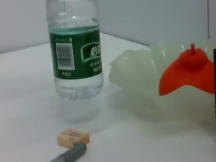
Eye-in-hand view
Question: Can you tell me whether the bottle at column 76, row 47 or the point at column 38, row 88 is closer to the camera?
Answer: bottle at column 76, row 47

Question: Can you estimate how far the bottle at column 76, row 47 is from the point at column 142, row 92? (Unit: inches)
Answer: 3.8

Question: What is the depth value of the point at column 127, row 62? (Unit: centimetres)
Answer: 56.1

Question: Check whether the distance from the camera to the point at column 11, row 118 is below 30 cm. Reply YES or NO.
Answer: NO

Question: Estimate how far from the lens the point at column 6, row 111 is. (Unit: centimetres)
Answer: 56.8

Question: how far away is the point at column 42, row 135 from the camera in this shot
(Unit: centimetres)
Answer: 48.0

